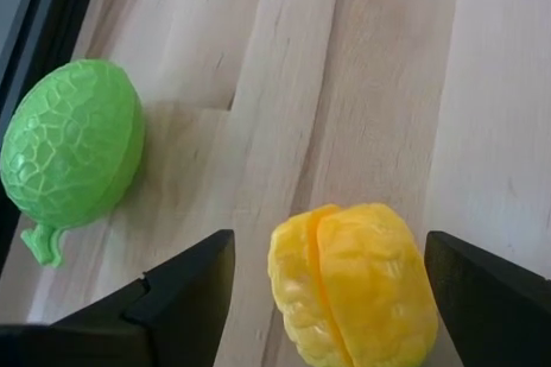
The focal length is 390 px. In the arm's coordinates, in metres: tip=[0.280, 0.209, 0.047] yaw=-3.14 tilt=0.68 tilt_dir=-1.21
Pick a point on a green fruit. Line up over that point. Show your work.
Green fruit: at (71, 144)
Going straight down, the gripper lands at: (333, 247)
Offset right in the image ≈ -0.092 m
Offset up in the image ≈ 0.038 m
Image right, in the arm's axes = (cos(yaw), sin(yaw)) = (cos(-3.14), sin(-3.14)) = (-1.000, -0.002)
Image up, in the arm's axes = (-sin(yaw), cos(yaw)) = (0.002, -1.000)
Move = offset right × image right + offset up × image up = -0.092 × (-1.000, -0.002) + 0.038 × (0.002, -1.000) = (0.092, -0.038) m
New position = tip + move = (0.280, 0.209) + (0.092, -0.038) = (0.372, 0.171) m
Length of the move = √(0.092² + (-0.038)²) = 0.100 m
Already lined up (within 0.02 m)? 0.100 ≥ 0.02, so no
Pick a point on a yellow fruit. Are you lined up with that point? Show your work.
Yellow fruit: at (353, 289)
Going straight down, the gripper lands at: (333, 247)
Offset right in the image ≈ 0.005 m
Offset up in the image ≈ -0.012 m
Image right, in the arm's axes = (cos(yaw), sin(yaw)) = (cos(-3.14), sin(-3.14)) = (-1.000, -0.002)
Image up, in the arm's axes = (-sin(yaw), cos(yaw)) = (0.002, -1.000)
Move = offset right × image right + offset up × image up = 0.005 × (-1.000, -0.002) + (-0.012) × (0.002, -1.000) = (-0.005, 0.012) m
New position = tip + move = (0.280, 0.209) + (-0.005, 0.012) = (0.275, 0.221) m
Length of the move = √((-0.005)² + 0.012²) = 0.013 m
Lined up (within 0.02 m)? 0.013 < 0.02, so yes
